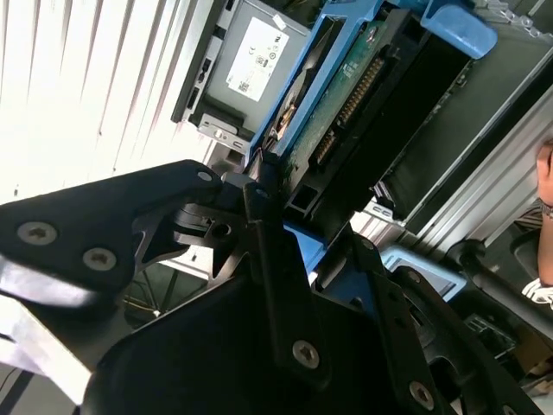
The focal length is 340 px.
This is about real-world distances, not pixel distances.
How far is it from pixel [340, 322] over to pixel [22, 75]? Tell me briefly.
Approximately 65.6 cm.
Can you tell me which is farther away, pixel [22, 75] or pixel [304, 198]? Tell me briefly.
pixel [22, 75]
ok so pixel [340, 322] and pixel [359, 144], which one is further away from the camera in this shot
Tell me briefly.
Probably pixel [359, 144].
